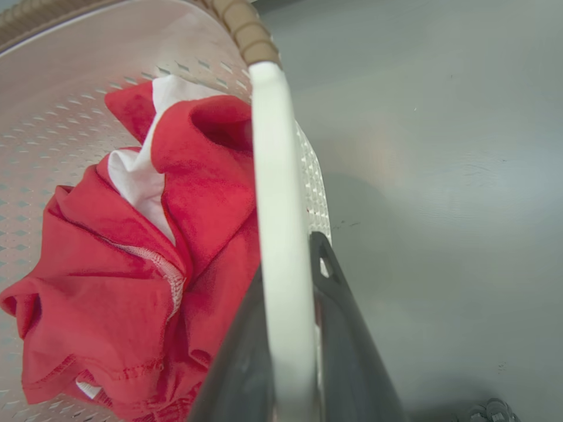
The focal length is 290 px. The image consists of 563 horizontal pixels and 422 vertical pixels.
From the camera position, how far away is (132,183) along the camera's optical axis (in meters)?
0.18

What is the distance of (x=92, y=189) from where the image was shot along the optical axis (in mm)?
188

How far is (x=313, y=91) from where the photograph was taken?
1.070ft

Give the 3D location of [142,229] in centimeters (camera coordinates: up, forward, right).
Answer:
(-1.1, 18.0, -8.2)

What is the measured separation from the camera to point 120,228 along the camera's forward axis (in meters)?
0.18

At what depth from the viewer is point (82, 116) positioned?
233 mm

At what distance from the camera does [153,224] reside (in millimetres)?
180

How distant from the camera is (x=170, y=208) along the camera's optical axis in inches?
7.11

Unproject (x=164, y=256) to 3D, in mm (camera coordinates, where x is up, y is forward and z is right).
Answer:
(-27, 176, -69)

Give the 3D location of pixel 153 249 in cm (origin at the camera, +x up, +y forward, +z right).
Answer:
(-2.3, 17.9, -7.6)

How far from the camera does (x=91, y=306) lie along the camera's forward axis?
0.17 m

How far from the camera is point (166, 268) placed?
0.17 meters
